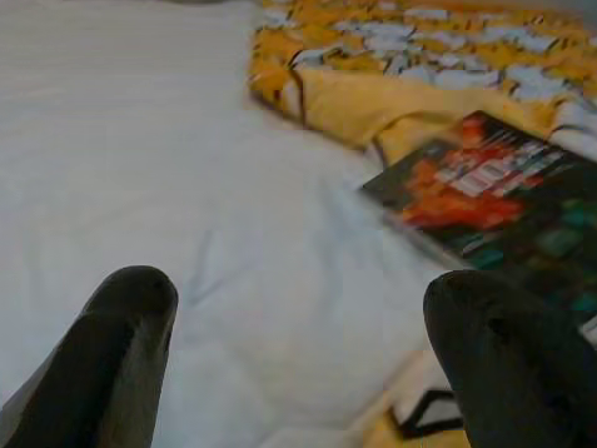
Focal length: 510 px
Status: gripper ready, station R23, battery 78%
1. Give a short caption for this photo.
Open gripper above a white sheet
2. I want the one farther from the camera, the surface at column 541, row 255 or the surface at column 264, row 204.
The surface at column 264, row 204
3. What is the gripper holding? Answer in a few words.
Nothing, it's empty
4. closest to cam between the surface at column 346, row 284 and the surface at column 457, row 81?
The surface at column 346, row 284
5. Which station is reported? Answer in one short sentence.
The station is R23.
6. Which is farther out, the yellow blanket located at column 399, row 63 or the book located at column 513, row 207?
The yellow blanket
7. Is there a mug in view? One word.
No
